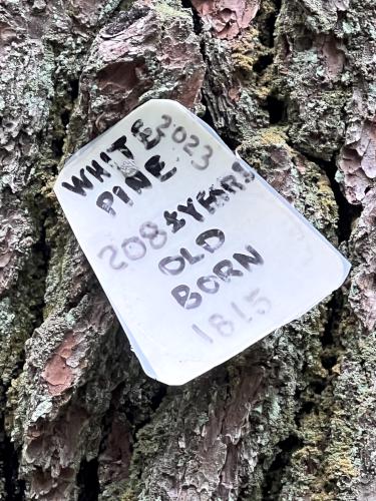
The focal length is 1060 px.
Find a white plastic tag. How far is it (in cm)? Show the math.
Location: (191, 241)
Opposite edges: (94, 141), (273, 330)
Size in pixels = √((273 - 94)² + (330 - 141)²) = 260 px
Actual size ≈ 10.5 cm
Distance = focal length · actual size / size in pixels = 1060 · 10.5 / 260 = 42.8 cm
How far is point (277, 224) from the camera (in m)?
0.426
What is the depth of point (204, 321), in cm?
42.0
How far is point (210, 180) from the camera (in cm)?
43.3
